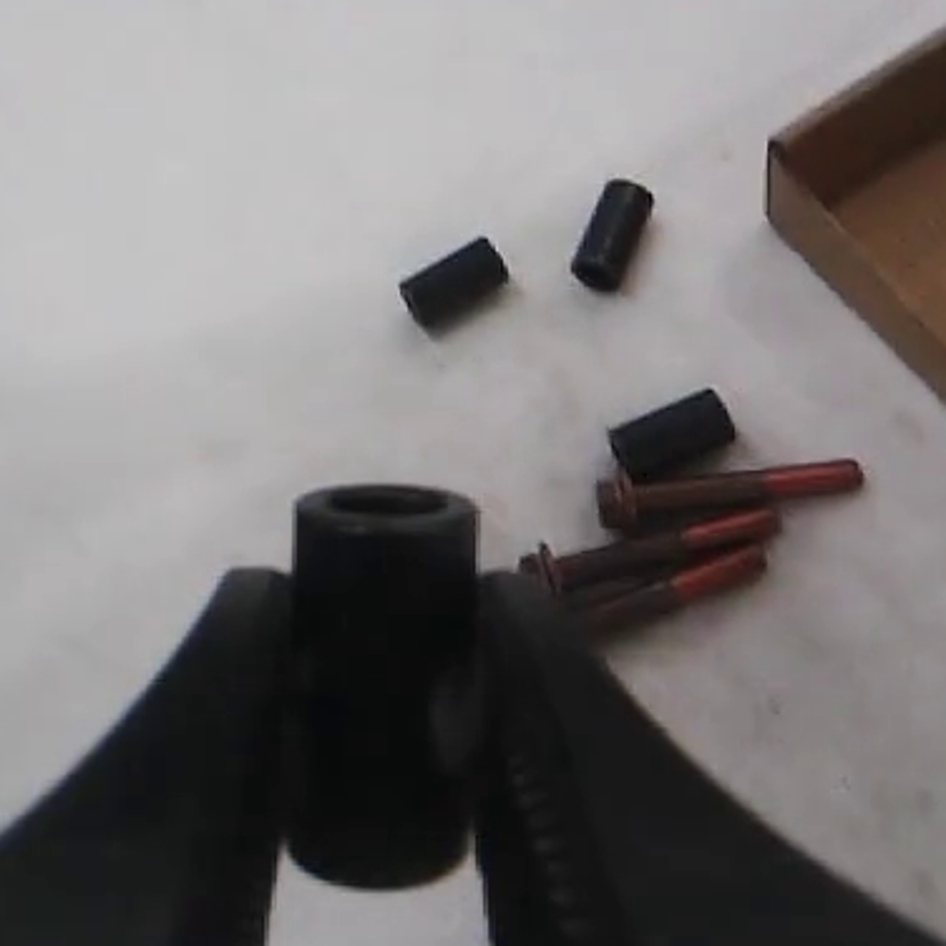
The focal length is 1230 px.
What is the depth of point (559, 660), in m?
0.097
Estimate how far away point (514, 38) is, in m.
0.470
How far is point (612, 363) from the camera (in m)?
0.389
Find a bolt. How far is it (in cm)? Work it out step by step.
Location: (630, 504)
Edges: (600, 503), (858, 486)
Span in pixels = sqrt((858 - 600)^2 + (503 - 486)^2) = 259 px
True span: about 7.2 cm
Distance from the camera = focal length * true span / span in pixels = 1230 * 7.2 / 259 = 34.2 cm
